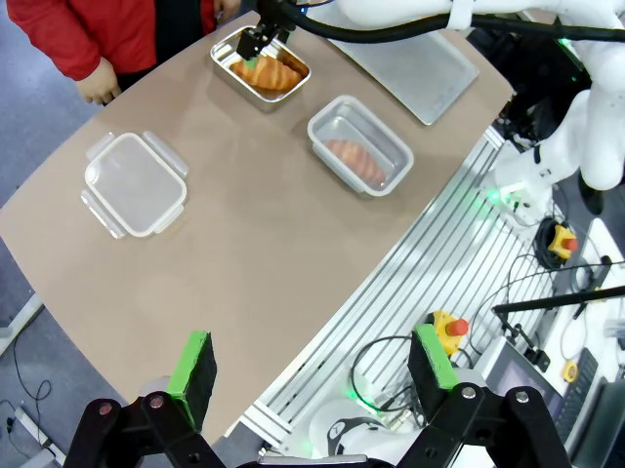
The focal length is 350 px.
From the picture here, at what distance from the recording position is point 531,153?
0.79 meters

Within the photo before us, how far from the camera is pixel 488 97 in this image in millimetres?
821

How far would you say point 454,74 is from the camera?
0.80m

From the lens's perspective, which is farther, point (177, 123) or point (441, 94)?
point (441, 94)

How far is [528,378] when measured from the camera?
0.76 m

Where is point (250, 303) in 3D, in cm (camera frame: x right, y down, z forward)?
(-10.3, 10.8, 57.9)

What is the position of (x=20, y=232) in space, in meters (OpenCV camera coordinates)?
(-0.543, -0.013, 0.501)

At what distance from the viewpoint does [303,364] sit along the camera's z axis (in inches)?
28.27

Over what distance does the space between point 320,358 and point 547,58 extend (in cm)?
182.8

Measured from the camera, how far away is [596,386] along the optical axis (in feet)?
2.79

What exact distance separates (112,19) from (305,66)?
0.41 metres

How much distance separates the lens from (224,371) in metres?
0.55

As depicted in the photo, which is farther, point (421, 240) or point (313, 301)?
point (421, 240)

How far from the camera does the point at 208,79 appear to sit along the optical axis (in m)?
0.65

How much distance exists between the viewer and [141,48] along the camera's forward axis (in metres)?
0.64

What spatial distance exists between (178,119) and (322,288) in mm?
415

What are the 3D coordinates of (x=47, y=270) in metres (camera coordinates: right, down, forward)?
(-0.471, 0.056, 0.504)

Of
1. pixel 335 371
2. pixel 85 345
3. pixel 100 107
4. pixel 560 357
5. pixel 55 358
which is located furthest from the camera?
pixel 100 107

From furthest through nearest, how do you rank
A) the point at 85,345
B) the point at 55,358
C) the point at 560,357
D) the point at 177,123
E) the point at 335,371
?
the point at 55,358 > the point at 560,357 > the point at 335,371 > the point at 177,123 > the point at 85,345

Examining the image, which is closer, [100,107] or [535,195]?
[535,195]

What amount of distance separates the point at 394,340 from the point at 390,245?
0.808 ft

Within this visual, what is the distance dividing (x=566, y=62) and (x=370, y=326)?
1.68 meters

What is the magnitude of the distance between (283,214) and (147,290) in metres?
0.27
